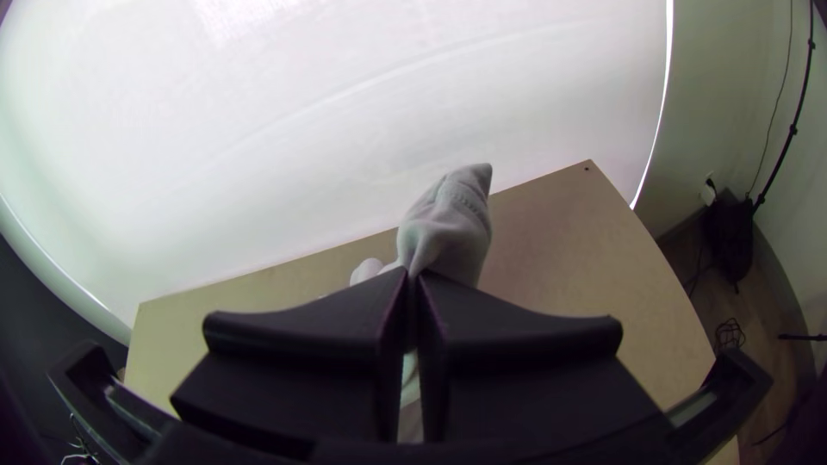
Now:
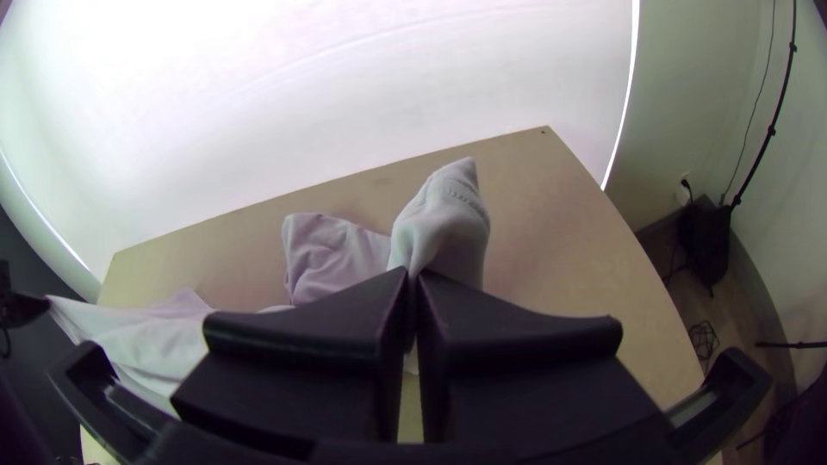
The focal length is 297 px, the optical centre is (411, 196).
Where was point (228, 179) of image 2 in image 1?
[253, 238]
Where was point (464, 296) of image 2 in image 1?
on the gripper
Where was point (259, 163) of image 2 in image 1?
[285, 221]
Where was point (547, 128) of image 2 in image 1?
[590, 163]
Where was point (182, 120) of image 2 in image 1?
[193, 184]
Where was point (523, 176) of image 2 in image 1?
[570, 225]
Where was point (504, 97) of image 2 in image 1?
[542, 132]
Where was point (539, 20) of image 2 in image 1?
[578, 46]
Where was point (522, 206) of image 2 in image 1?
[572, 262]
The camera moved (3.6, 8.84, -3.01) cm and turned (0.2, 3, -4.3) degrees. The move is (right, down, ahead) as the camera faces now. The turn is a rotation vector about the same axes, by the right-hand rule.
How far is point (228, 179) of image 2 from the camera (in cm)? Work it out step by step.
In image 1: (253, 238)
Lens distortion: too large to triangulate
Depth ≈ 50.2 cm
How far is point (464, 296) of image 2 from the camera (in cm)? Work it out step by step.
In image 1: it moves with the camera, so can't triangulate
Depth ≈ 6.9 cm
